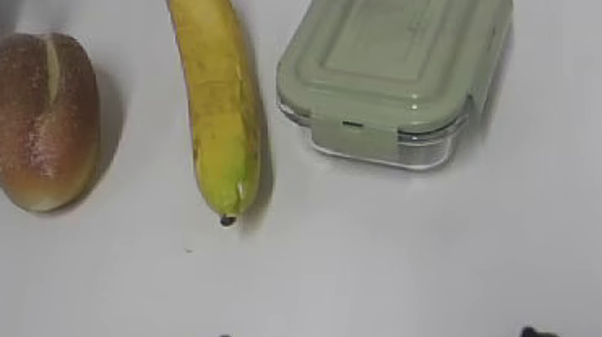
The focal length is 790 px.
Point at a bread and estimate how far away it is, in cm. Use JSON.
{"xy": [33, 81], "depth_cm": 42.0}
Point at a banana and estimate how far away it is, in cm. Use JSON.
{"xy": [224, 109], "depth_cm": 43.1}
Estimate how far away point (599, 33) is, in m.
0.49
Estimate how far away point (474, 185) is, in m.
0.43
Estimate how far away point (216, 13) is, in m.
0.47
